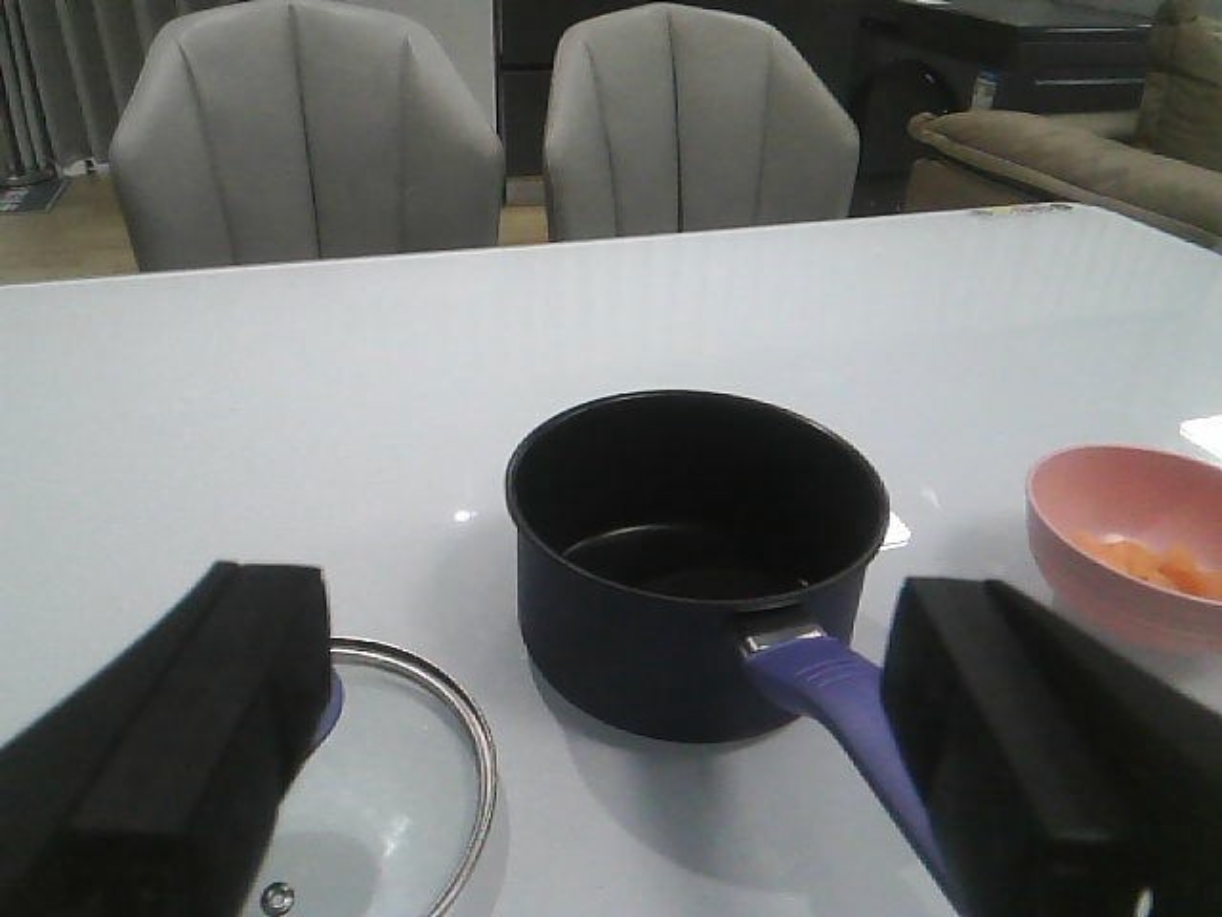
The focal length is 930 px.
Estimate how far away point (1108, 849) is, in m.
0.071
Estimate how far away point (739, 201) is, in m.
1.414
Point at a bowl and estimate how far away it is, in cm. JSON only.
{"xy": [1096, 495], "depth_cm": 51.2}
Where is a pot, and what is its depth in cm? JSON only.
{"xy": [701, 530], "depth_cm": 51.4}
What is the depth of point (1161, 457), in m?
0.508
